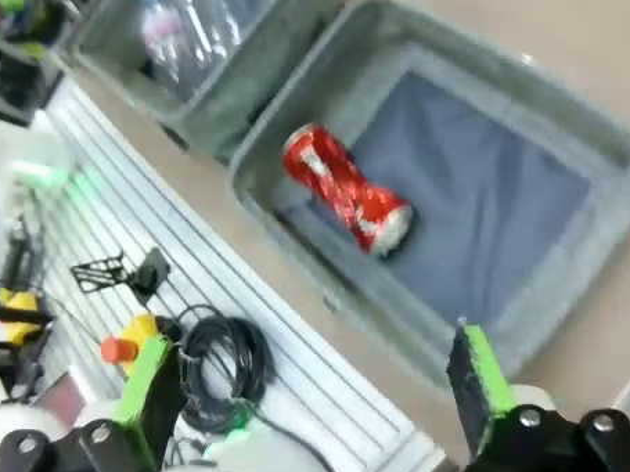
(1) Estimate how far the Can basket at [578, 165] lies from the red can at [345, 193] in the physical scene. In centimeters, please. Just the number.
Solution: 19.3
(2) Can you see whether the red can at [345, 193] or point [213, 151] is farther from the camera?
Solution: point [213, 151]
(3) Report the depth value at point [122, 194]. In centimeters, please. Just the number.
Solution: 83.2
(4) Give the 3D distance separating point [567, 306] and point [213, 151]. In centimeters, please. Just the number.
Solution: 35.6
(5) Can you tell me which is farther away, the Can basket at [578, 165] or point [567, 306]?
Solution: Can basket at [578, 165]
